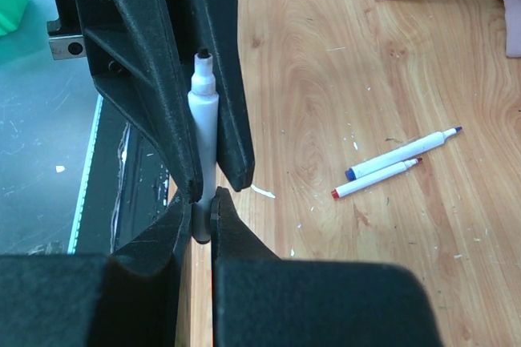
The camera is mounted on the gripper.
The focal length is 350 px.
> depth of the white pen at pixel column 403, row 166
31.7 cm, roughly.
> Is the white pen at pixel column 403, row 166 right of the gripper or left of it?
My answer: right.
